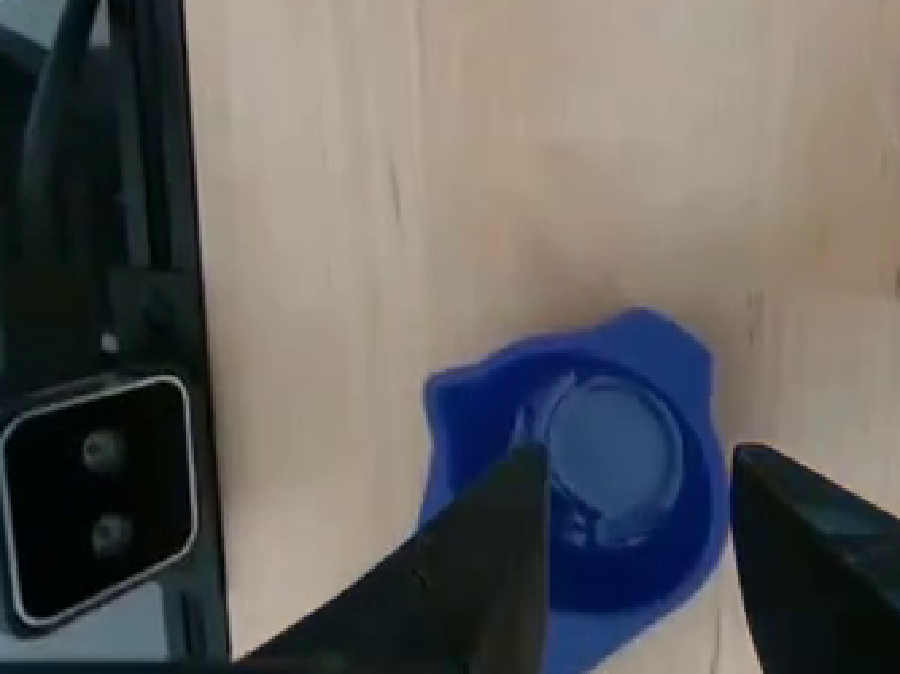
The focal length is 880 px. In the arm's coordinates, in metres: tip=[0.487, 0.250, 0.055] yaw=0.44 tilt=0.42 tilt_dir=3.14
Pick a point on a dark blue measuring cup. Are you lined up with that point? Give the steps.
Dark blue measuring cup: pixel (594, 392)
Where the gripper would land: (705, 409)
Offset right in the image ≈ -0.023 m
Offset up in the image ≈ -0.002 m
Image right, in the arm's axes = (cos(yaw), sin(yaw)) = (cos(0.44), sin(0.44)) = (0.905, 0.426)
Image up, in the arm's axes = (-sin(yaw), cos(yaw)) = (-0.426, 0.905)
Move = offset right × image right + offset up × image up = -0.023 × (0.905, 0.426) + (-0.002) × (-0.426, 0.905) = (-0.020, -0.012) m
Goal = tip + move = (0.487, 0.250) + (-0.020, -0.012) = (0.467, 0.238) m
Distance to move = √((-0.020)² + (-0.012)²) = 0.023 m
Lined up (within 0.02 m)? 0.023 ≥ 0.02, so no
